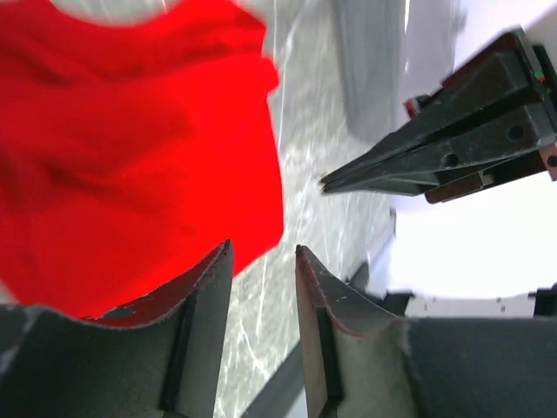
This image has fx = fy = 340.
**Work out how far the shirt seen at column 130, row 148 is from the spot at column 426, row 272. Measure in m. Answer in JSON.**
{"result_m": 0.860}

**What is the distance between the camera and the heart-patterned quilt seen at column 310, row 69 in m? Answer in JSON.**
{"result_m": null}

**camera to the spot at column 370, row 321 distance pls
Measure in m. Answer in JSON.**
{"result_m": 0.070}

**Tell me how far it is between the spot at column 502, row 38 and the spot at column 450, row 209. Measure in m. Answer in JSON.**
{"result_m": 0.672}

